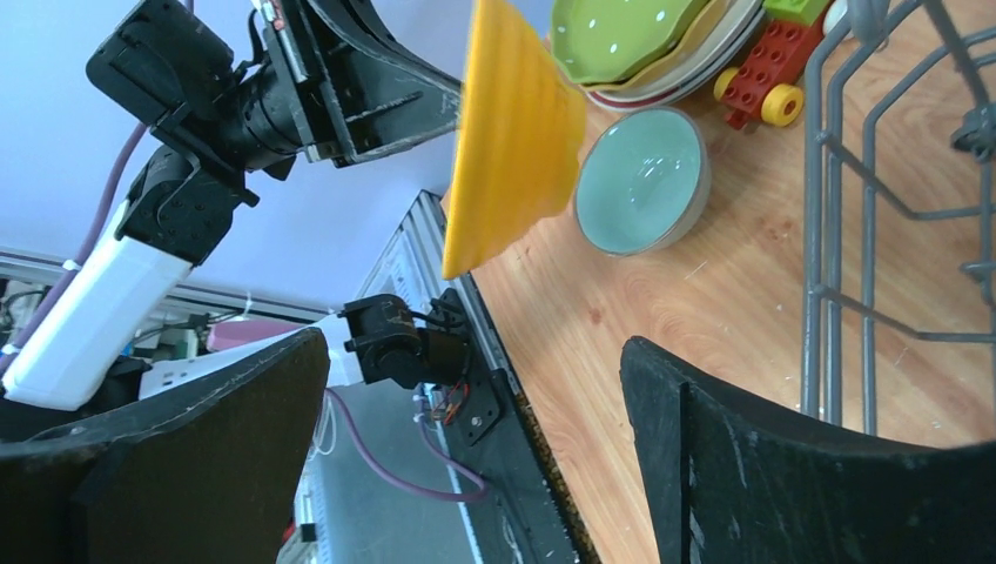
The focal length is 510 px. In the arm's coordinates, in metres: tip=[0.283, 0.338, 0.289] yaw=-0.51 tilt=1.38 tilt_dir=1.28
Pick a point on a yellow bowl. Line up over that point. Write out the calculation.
Yellow bowl: pixel (704, 24)
Going straight down, the gripper lands at: (817, 418)
Gap right in the picture ~ 0.013 m (as if seen from straight overhead; perspective puts the point's pixel left of the landing spot)
Gap up in the picture ~ 0.275 m
Picture right, in the arm's axes = (cos(yaw), sin(yaw)) = (cos(-0.51), sin(-0.51)) = (0.873, -0.488)
Picture up, in the arm's axes = (-sin(yaw), cos(yaw)) = (0.488, 0.873)
Move = gap right * picture right + gap up * picture up = 0.013 * (0.873, -0.488) + 0.275 * (0.488, 0.873) = (0.146, 0.234) m
Goal = tip + move = (0.283, 0.338) + (0.146, 0.234) = (0.429, 0.572) m
Distance to move = sqrt(0.146**2 + 0.234**2) = 0.276 m
Lined up already (within 0.02 m)? 0.276 >= 0.02, so no
